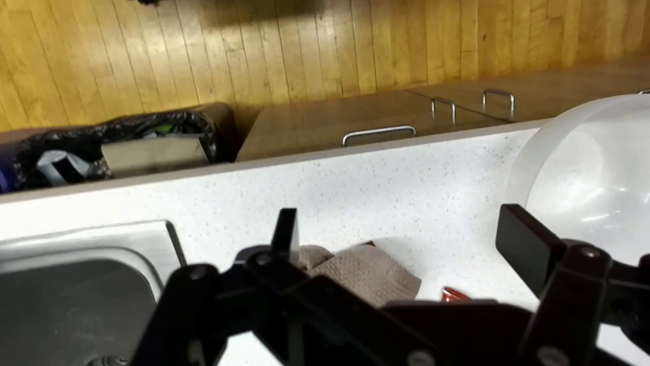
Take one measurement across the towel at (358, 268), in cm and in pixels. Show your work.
True span ≈ 13.0 cm
Opposite edges: (309, 245), (415, 295)
Span in the image = √((415 - 309)² + (295 - 245)²) = 117 px
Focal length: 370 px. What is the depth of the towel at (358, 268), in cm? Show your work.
Depth = focal length · true span / span in the image = 370 · 13.0 / 117 = 41.1 cm
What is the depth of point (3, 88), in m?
1.18
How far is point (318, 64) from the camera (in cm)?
122.0
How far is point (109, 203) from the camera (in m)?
0.40
